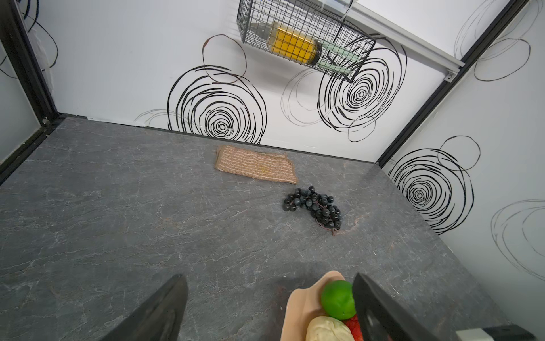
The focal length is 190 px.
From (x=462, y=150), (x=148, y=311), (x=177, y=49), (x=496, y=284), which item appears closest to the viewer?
(x=148, y=311)

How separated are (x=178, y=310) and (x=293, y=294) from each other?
0.255 metres

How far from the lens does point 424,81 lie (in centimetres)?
70.0

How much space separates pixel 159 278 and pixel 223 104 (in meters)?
0.473

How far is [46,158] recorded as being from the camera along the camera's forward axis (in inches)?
15.25

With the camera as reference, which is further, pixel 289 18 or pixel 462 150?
pixel 462 150

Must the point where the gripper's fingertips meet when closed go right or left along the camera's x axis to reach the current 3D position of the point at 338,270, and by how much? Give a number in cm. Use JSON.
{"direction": "right", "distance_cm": 15.4}

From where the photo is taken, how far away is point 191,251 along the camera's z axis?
35.6cm

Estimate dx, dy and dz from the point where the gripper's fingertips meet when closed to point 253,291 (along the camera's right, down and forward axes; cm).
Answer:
(-3.1, 14.7, 25.0)

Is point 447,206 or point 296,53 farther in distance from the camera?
point 447,206

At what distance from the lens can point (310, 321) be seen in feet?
0.995

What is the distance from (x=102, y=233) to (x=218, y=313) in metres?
0.236

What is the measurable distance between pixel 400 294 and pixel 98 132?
0.818 m

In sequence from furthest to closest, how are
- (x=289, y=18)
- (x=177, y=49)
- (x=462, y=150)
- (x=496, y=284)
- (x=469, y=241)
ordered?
(x=462, y=150)
(x=469, y=241)
(x=496, y=284)
(x=177, y=49)
(x=289, y=18)

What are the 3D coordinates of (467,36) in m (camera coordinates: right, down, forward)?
(0.638, -0.415, 0.618)

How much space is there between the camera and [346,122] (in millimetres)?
753

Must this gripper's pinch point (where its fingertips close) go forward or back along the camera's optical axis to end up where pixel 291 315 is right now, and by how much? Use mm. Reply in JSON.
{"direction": "forward", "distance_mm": 196}

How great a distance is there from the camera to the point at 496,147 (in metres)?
0.590

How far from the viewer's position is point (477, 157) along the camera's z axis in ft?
2.062

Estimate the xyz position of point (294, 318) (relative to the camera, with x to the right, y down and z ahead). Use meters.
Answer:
(0.036, 0.209, 0.293)

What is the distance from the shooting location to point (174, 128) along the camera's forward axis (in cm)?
61.3

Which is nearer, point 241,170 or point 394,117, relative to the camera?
point 241,170

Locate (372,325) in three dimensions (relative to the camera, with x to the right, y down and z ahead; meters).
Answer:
(0.042, 0.059, 0.079)

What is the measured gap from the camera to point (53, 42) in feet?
1.426

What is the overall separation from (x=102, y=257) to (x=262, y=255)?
10.67 inches

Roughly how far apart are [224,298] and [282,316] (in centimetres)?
10.4

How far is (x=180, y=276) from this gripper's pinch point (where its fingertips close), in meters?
0.042
